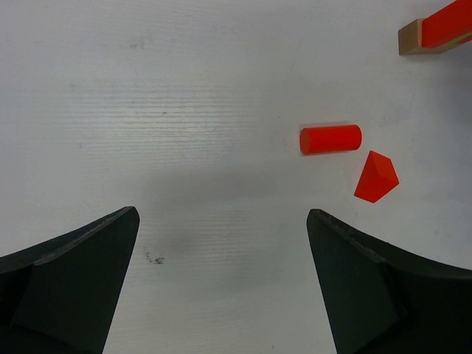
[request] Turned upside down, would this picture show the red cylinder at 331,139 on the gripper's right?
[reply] no
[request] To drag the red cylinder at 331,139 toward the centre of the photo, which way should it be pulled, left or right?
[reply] left
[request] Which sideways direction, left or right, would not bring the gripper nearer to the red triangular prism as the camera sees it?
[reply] left
